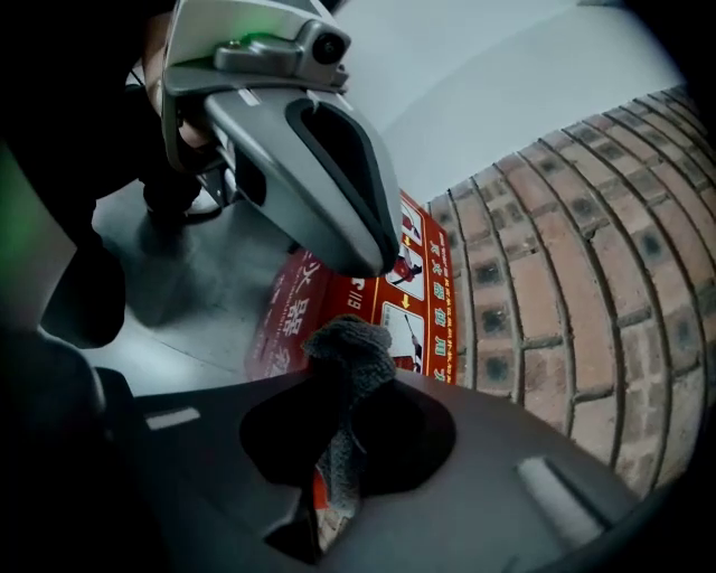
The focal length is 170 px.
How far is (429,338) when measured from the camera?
171 mm

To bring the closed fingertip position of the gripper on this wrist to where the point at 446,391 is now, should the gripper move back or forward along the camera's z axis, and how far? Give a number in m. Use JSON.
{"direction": "back", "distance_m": 0.046}

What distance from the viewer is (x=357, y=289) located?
13.5 cm

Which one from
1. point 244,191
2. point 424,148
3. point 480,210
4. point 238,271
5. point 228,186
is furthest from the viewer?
point 238,271

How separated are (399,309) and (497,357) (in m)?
0.150

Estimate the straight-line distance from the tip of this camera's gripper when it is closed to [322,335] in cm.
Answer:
2.4

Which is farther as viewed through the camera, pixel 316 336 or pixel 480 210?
pixel 480 210

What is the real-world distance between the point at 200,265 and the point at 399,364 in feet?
2.348

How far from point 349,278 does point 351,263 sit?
67mm

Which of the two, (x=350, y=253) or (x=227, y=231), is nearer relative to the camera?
(x=350, y=253)

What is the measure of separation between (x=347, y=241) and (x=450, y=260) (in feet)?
0.842

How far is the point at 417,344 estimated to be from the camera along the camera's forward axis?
158 mm

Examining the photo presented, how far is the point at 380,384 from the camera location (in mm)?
72

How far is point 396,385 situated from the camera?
7.2 cm

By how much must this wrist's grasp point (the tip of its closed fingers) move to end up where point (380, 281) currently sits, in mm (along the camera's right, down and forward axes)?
(31, -54, 47)

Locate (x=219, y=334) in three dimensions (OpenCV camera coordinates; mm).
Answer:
(-474, 183, 488)

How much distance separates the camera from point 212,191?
9.6 centimetres

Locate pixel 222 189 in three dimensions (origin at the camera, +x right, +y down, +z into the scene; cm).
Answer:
(-9.2, -6.4, 9.0)

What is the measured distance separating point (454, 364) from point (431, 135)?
0.434m

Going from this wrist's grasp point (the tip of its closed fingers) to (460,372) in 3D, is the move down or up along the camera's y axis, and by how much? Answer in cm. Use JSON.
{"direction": "down", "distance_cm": 6.9}

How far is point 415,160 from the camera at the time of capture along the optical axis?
0.329 meters

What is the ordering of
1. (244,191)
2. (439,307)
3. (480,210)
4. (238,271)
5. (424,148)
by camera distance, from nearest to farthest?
1. (244,191)
2. (439,307)
3. (480,210)
4. (424,148)
5. (238,271)

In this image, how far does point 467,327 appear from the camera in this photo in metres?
0.214

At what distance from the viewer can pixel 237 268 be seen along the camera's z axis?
584 mm

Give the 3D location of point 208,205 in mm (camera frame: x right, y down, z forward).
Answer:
(-570, -300, 504)

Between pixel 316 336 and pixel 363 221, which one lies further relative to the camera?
pixel 316 336
